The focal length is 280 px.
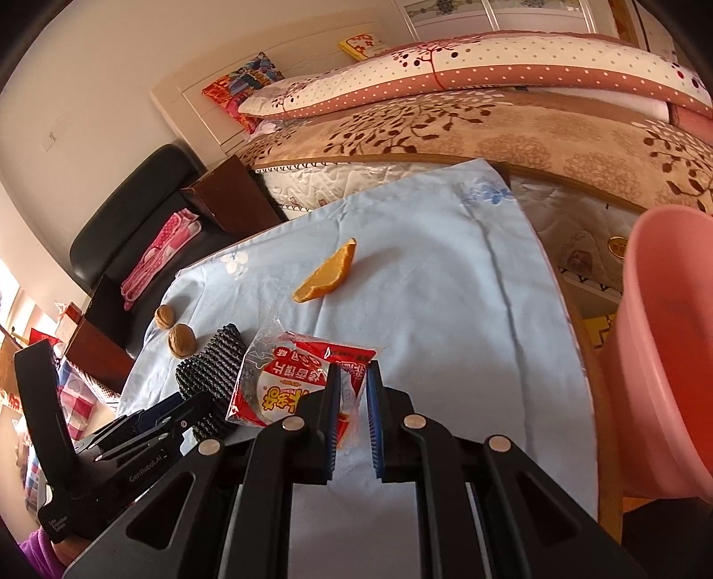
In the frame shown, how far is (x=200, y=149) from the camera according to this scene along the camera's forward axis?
3.457 ft

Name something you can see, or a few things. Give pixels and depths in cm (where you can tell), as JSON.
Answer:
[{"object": "orange peel", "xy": [327, 274], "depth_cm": 23.0}, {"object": "pink plastic bin", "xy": [659, 356]}]

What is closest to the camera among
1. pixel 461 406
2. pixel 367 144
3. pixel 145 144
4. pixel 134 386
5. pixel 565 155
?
pixel 461 406

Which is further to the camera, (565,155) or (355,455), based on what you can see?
(565,155)

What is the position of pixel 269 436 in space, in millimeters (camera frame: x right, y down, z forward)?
(-25, 39, 71)

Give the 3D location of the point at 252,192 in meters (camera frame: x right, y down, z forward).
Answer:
(-0.338, -0.363, 0.813)

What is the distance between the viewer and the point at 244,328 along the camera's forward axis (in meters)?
0.252

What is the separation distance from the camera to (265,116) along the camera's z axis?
88.7 cm

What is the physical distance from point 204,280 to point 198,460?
1.115 ft

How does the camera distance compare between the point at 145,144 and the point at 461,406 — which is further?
the point at 145,144

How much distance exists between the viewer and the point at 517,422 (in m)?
0.111

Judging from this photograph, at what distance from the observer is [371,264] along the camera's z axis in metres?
0.233

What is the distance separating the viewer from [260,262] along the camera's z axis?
1.016 feet

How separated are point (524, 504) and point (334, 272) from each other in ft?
0.684

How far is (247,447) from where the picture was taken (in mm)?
70

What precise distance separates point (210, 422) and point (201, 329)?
14.1cm

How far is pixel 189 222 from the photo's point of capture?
931 millimetres

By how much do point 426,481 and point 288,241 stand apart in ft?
0.947
